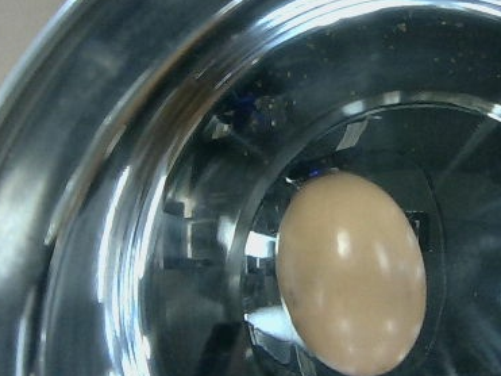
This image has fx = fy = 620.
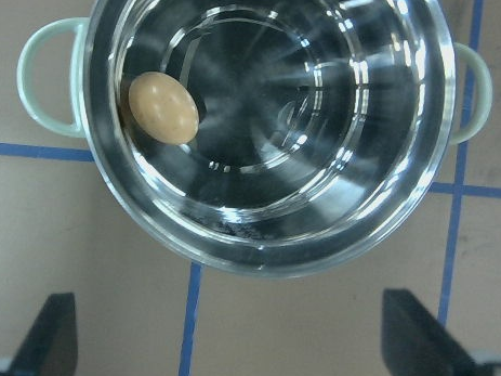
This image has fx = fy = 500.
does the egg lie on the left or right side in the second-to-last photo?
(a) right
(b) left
a
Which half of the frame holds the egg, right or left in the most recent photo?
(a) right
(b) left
b
